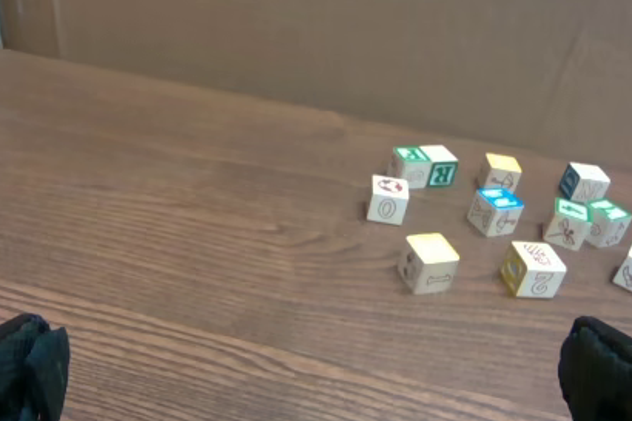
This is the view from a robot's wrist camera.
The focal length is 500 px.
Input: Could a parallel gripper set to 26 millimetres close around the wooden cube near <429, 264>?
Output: no
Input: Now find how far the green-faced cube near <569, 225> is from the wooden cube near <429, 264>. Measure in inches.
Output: 6.4 inches
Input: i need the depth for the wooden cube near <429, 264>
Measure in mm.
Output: 345 millimetres
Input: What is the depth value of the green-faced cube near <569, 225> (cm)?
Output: 42.3 centimetres
